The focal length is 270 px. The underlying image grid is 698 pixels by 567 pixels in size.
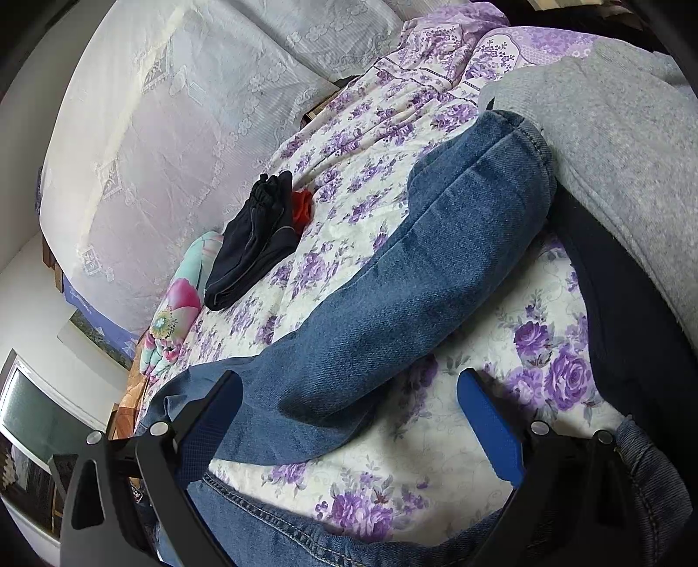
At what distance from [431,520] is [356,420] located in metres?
0.066

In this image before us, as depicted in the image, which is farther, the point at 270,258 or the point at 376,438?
the point at 270,258

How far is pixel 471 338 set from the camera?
0.116 metres

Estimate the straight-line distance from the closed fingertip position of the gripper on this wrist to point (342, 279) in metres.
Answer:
0.118

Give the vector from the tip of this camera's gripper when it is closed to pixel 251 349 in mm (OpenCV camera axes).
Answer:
(-113, 22, 156)

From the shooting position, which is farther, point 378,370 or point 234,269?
point 234,269

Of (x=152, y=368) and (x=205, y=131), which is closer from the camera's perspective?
(x=205, y=131)

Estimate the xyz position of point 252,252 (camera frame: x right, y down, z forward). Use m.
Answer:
(-0.159, -0.072, 0.410)

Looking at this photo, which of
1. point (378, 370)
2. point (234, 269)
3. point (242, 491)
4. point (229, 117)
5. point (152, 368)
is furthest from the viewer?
point (152, 368)

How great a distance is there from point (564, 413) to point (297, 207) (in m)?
0.464

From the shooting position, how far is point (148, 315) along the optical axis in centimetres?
104.3

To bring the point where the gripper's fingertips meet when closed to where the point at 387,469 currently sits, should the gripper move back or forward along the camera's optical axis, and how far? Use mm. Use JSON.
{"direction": "back", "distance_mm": 24}

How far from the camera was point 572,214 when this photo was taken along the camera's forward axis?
86 millimetres

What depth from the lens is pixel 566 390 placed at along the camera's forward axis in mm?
71

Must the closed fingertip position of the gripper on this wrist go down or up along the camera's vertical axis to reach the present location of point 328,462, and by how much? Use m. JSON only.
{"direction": "down", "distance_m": 0.056}

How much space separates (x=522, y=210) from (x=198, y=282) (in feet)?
2.533

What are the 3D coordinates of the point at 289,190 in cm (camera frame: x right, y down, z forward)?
(-11.0, -19.2, 44.9)

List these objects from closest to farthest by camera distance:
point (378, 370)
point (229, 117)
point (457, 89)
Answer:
point (378, 370)
point (457, 89)
point (229, 117)

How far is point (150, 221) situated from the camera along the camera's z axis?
0.744 m

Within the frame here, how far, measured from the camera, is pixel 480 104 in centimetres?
17.4

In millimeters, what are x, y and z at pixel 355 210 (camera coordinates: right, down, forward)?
(5, -102, 306)

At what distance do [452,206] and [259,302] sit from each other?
30.5 centimetres

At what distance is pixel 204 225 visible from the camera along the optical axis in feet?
2.614

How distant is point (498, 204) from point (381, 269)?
2.29 inches

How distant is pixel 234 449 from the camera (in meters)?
0.178

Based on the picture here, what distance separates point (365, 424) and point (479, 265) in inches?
3.78

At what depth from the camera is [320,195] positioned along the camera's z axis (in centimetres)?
43.4
